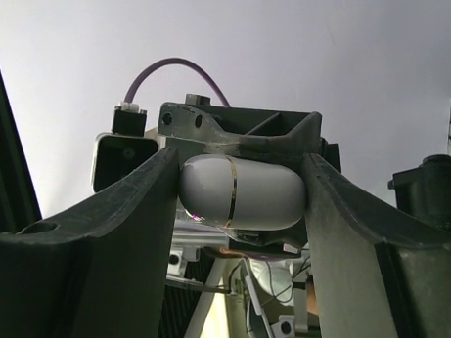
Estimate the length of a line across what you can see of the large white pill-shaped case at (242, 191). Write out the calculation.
Physical span ≈ 2.2 cm
Endpoints: (238, 227), (246, 160)
Span in pixels = √((246 − 238)² + (227 − 160)²) = 67 px
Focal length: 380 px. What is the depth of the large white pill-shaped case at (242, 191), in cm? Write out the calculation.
Distance = focal length × physical span / span in pixels = 380 × 2.2 / 67 = 12.5 cm
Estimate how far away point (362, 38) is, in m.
0.68
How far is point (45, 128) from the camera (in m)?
0.85
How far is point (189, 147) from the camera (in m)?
0.24
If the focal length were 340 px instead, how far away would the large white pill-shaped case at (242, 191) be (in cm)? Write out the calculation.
Distance = focal length × physical span / span in pixels = 340 × 2.2 / 67 = 11.2 cm
